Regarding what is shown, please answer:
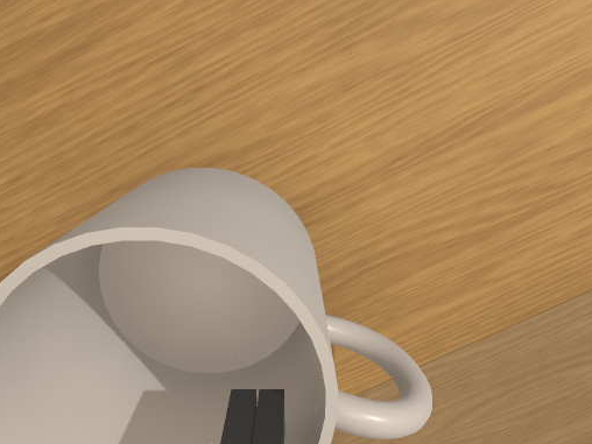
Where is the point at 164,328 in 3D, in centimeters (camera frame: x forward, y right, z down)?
(19.6, -5.3, 4.3)

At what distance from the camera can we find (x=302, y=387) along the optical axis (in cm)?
15.4

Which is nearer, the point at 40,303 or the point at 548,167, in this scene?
the point at 40,303

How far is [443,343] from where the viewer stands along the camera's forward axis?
0.672 feet

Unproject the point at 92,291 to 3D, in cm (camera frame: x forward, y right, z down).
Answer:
(18.3, -7.7, 2.7)

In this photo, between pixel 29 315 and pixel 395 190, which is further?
pixel 395 190

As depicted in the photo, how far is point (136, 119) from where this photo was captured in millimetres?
178

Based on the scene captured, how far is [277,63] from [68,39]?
0.074 meters

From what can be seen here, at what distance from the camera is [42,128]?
0.584ft

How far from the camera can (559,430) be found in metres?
1.237

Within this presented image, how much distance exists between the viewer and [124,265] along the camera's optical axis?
0.188 meters

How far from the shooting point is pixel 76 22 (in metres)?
0.169

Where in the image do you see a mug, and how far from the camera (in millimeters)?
(184, 325), 196 millimeters

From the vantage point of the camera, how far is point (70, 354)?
16.0 cm

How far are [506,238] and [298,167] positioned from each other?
0.288 ft

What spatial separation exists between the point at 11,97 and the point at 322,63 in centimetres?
11.3

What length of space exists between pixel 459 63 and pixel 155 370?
16.6 cm
